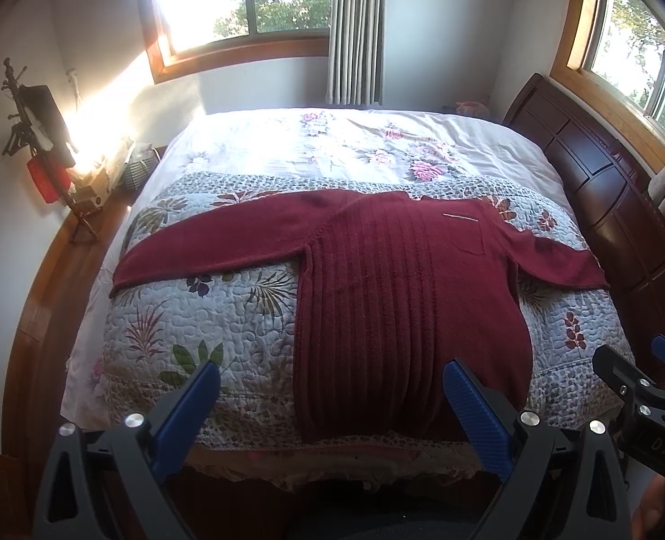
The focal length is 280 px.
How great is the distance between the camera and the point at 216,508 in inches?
27.42

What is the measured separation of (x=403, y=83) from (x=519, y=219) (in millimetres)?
1649

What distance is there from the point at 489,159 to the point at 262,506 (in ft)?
5.54

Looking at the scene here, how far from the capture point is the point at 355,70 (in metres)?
1.57

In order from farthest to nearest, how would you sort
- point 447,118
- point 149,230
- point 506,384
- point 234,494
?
point 447,118 → point 234,494 → point 149,230 → point 506,384

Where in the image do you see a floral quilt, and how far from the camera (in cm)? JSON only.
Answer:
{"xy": [205, 316], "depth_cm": 44.7}

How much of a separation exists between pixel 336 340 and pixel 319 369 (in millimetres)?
53

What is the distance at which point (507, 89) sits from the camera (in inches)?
58.33

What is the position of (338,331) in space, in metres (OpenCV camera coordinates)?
(0.010, 0.096, 0.429)

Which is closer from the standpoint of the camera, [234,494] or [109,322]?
[109,322]

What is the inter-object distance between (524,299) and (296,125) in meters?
1.22

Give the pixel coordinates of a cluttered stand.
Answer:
(46, 153)

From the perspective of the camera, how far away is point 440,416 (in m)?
0.41

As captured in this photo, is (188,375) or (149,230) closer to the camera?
(188,375)

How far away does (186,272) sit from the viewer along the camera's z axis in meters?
0.47

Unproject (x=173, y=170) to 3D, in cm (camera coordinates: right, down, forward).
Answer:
(-71.8, -45.9, 106.3)

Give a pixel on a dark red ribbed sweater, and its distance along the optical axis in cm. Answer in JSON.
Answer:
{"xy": [404, 290], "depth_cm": 44.7}

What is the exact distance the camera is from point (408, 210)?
0.57 meters

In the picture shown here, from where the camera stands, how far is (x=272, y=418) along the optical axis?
0.42 meters

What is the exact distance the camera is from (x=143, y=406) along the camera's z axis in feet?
1.32
